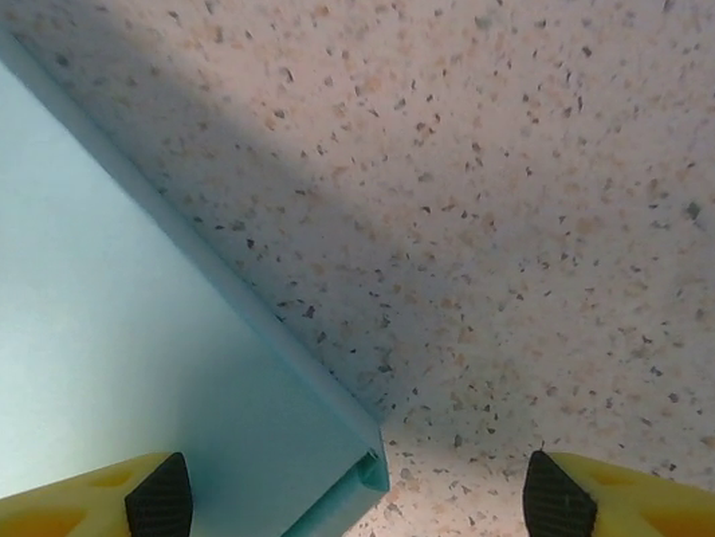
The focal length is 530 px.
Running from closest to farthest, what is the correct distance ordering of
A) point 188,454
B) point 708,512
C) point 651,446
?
point 708,512 → point 188,454 → point 651,446

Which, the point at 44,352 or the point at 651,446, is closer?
the point at 44,352

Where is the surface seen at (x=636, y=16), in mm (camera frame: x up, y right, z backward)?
(64, 72, -136)

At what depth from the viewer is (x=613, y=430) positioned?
0.132 m

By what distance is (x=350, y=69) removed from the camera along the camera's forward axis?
0.460 ft

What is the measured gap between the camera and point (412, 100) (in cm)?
13.9

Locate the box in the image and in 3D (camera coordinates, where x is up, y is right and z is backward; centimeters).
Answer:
(54, 293), at (-0.5, -5.7, -9.7)

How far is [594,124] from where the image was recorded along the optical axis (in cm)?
13.6

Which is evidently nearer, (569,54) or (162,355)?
(162,355)

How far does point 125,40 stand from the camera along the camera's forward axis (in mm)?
145

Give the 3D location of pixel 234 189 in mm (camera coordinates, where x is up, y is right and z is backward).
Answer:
(21, -33, -141)

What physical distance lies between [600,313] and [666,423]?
0.105 feet

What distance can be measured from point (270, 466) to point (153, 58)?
0.113 meters

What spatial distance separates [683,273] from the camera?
13.2cm

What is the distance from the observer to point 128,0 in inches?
5.71

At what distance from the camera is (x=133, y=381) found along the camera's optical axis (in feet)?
0.312

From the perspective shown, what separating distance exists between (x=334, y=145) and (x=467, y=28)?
0.151 ft

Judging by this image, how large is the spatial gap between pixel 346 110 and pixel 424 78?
22mm
